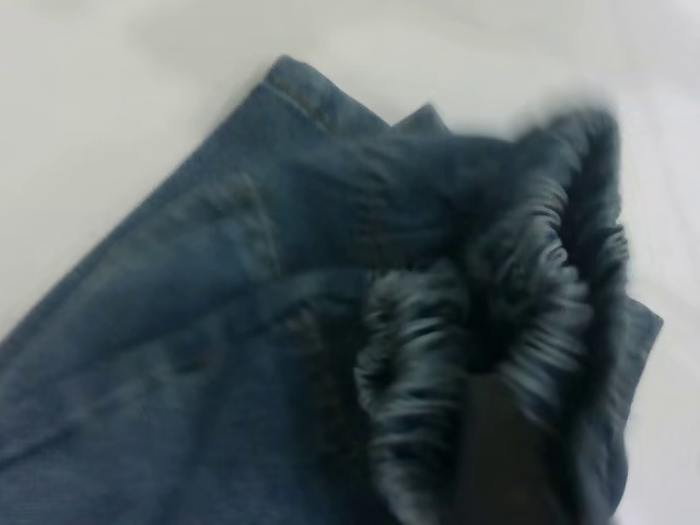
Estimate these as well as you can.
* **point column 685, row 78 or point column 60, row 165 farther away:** Point column 685, row 78
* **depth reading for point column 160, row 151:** 9.6 in
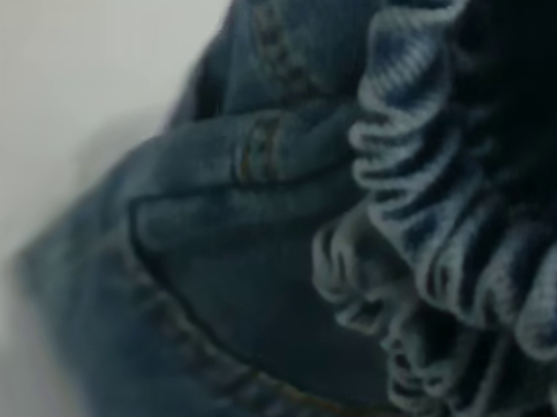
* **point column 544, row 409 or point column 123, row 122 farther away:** Point column 123, row 122
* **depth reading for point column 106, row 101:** 12.7 in
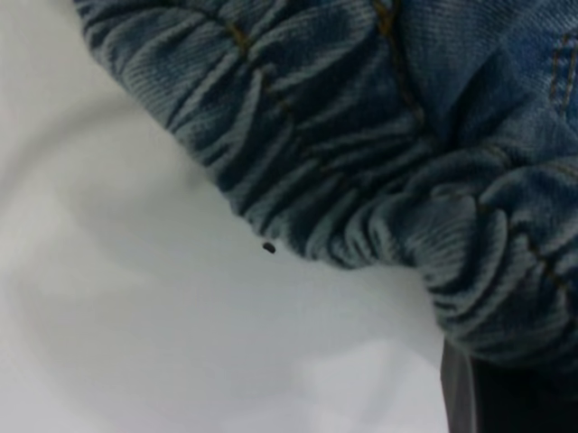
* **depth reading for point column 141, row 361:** 5.8 in
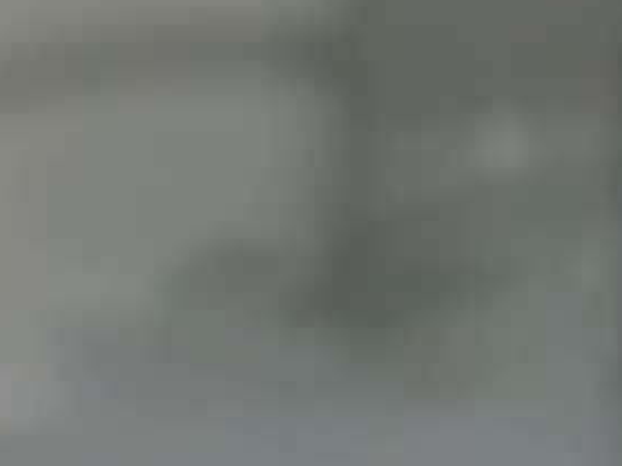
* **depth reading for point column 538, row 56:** 4.8 in
